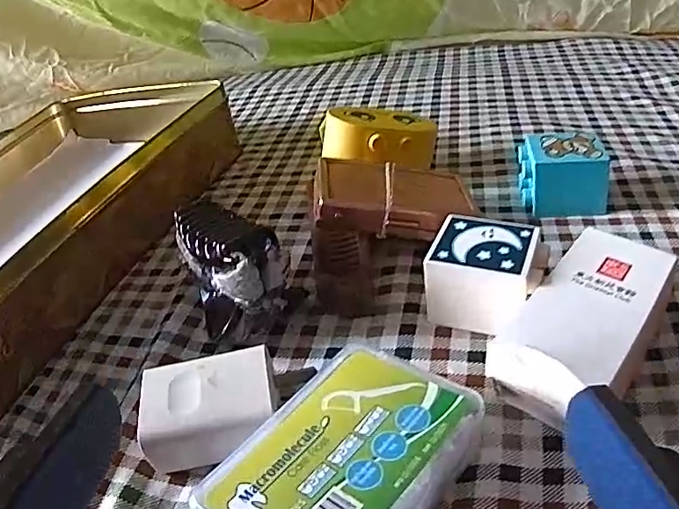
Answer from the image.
Query: If the robot pushed the black toothed clip sideways toward the moon-print cube seen at (480, 270), would it push to the right or left, as seen by the camera?
a) right
b) left
Result: a
Query: From the camera's view, does putting your hand on the right side of the white charger and pushing move the white charger toward the yellow block seen at (379, 137)?
a) no
b) yes
Result: a
Query: Leaving out the nearer of the white charger and the yellow block seen at (379, 137) to the camera, is the yellow block seen at (379, 137) the one left?
a) no
b) yes
Result: b
Query: From the camera's viewpoint, would 'go right of the moon-print cube seen at (480, 270)' be a good hint for finding the white charger?
a) yes
b) no
Result: b
Query: On which side should I place a label so it sits over the white carton seen at (589, 322), left or right?
a) right
b) left
Result: a
Query: Ranked by vertical place in the image, with rank 1 nearest the top edge, which of the white charger or the black toothed clip has the higher-numbered rank?
a) the white charger
b) the black toothed clip
Result: a
